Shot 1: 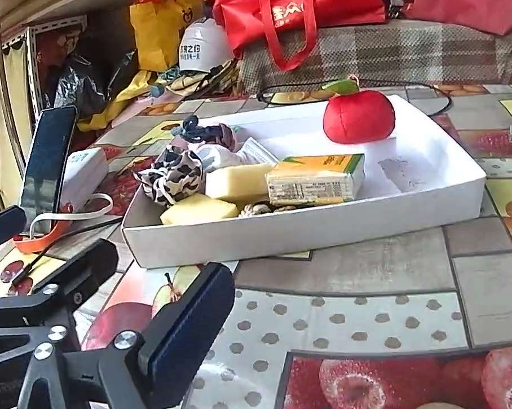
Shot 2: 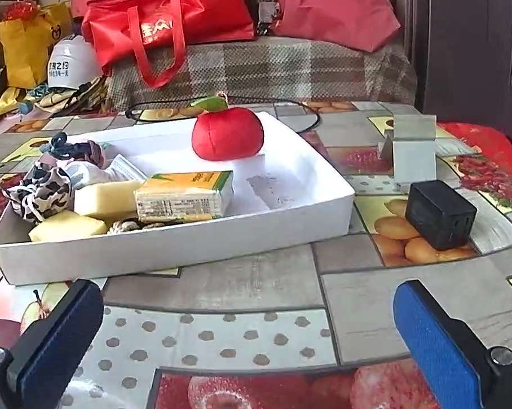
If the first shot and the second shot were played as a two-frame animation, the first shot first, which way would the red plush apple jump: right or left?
left

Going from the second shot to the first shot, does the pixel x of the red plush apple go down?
no

